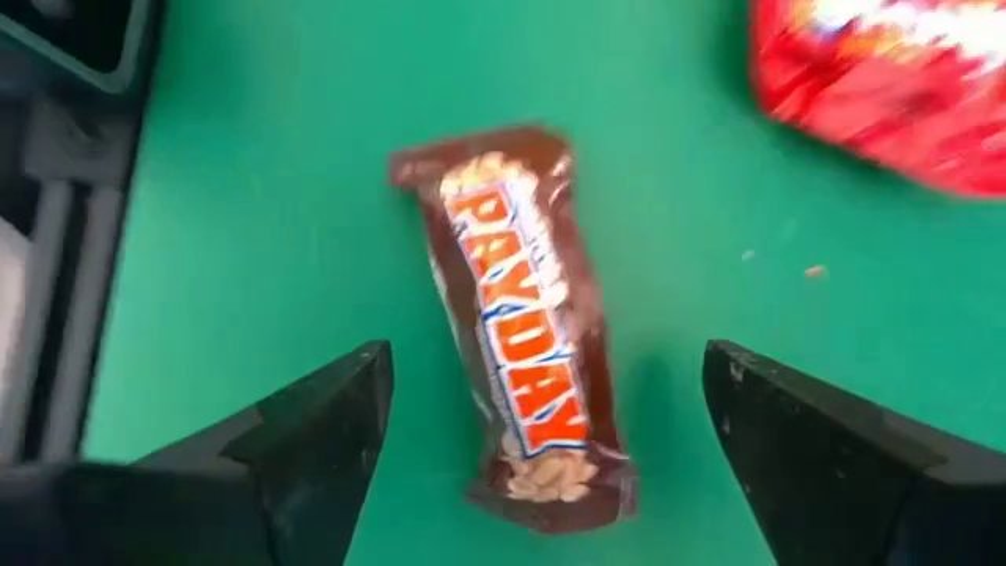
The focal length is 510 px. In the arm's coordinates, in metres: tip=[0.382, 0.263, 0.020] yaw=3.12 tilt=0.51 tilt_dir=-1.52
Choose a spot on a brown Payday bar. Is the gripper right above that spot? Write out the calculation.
Brown Payday bar: at (519, 329)
Where the gripper would land: (549, 365)
Gap right in the picture ≈ -0.006 m
Gap up in the picture ≈ 0.008 m
Picture right, in the arm's axes = (cos(yaw), sin(yaw)) = (cos(3.12), sin(3.12)) = (-1.000, 0.022)
Picture up, in the arm's axes = (-sin(yaw), cos(yaw)) = (-0.022, -1.000)
Move = gap right × picture right + gap up × picture up = -0.006 × (-1.000, 0.022) + 0.008 × (-0.022, -1.000) = (0.006, -0.008) m
Goal = tip + move = (0.382, 0.263) + (0.006, -0.008) = (0.388, 0.255) m
Length of the move = √(0.006² + (-0.008)²) = 0.010 m
Lined up (within 0.02 m)? 0.010 < 0.02, so yes
